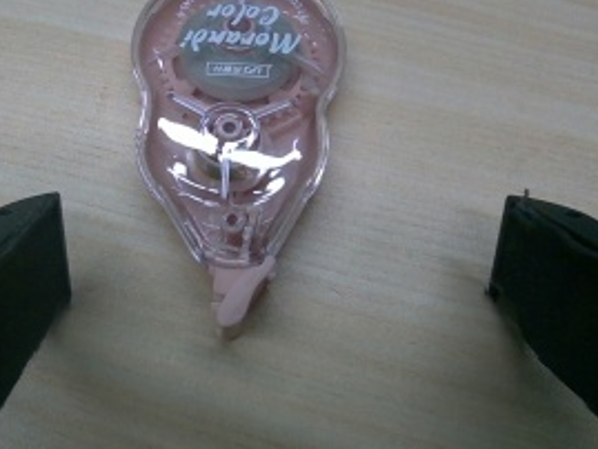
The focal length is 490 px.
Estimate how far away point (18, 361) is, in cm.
7.0
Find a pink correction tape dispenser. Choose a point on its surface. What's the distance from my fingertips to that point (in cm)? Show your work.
Where the fingertips would meet: at (275, 210), depth ≈ 11.2 cm
Pink correction tape dispenser: at (238, 45), depth ≈ 11.4 cm
Ahead = object depth − fingertip depth = 11.4 − 11.2 = 0.2 cm
Right of the fingertips ≈ -0.8 cm
Down from the fingertips ≈ -3.9 cm
Distance = √(ahead² + right² + down²) = √(0.2² + (-0.8)² + (-3.9)²) = 4.0 cm
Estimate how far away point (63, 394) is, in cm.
9.2
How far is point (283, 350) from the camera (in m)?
0.096
